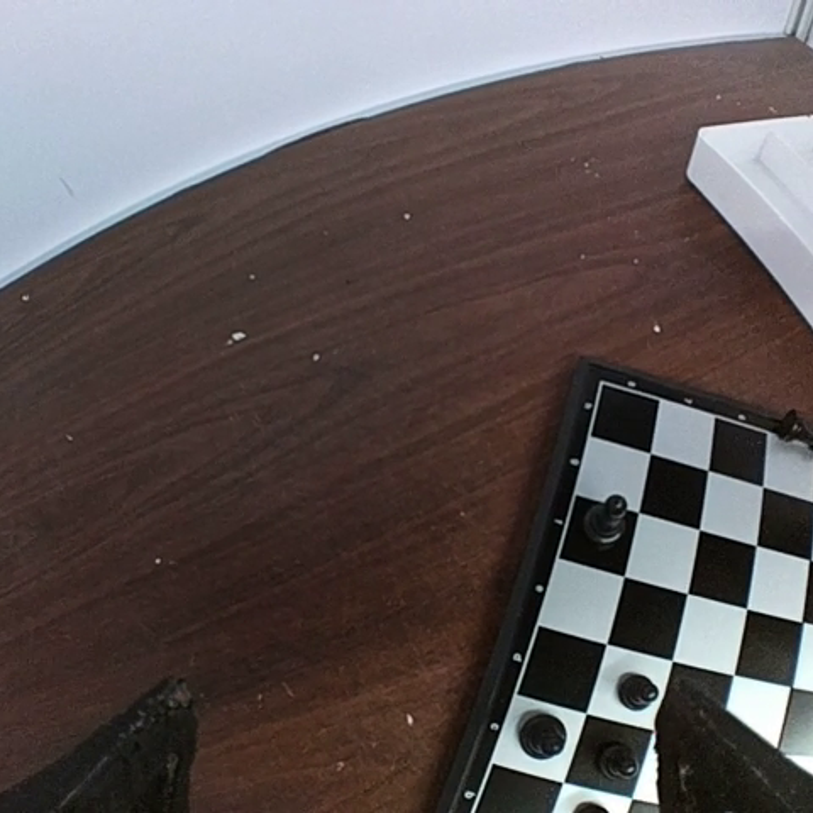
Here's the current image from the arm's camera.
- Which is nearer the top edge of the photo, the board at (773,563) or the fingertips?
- the board at (773,563)
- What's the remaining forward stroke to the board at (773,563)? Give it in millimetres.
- 123 millimetres
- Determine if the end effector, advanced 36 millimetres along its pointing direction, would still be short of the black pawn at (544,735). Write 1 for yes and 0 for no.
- 1
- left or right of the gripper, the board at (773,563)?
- right
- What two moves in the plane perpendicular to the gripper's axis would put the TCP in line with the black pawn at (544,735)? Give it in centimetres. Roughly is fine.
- right 5 centimetres, down 12 centimetres
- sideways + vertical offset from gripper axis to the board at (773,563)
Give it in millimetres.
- right 166 millimetres, down 70 millimetres
